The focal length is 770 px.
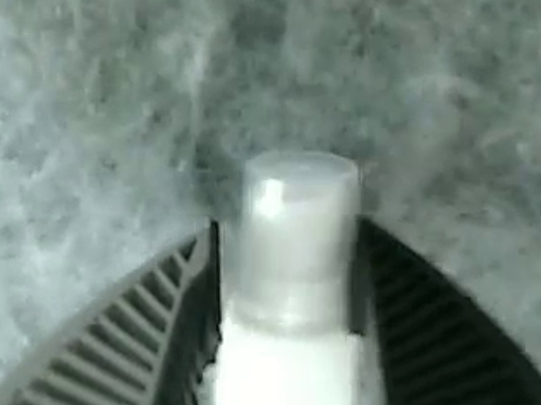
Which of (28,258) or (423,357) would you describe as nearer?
(423,357)

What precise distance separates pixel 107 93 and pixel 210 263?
0.102ft

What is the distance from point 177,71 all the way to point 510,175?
0.181 feet

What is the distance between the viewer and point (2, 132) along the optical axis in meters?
0.126

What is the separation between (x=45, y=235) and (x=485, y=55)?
78mm

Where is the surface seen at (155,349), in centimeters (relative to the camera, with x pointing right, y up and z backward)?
(-1.5, -1.9, -10.4)

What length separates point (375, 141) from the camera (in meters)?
0.122

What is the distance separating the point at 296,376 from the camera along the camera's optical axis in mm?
126

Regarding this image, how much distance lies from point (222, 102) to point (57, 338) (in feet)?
0.140

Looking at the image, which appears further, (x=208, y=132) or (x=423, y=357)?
(x=208, y=132)

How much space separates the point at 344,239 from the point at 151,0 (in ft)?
0.154

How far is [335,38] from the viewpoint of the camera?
0.115 meters

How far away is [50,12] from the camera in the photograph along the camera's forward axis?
118mm

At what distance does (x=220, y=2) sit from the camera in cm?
11.5

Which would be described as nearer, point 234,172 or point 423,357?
point 423,357

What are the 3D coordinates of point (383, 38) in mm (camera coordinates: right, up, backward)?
(17, 25, -115)

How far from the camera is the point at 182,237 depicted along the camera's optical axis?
131 millimetres

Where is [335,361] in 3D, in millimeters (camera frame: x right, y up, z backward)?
(11, -26, -127)

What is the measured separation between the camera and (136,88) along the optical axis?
12.1cm

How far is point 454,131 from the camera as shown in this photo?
120 millimetres
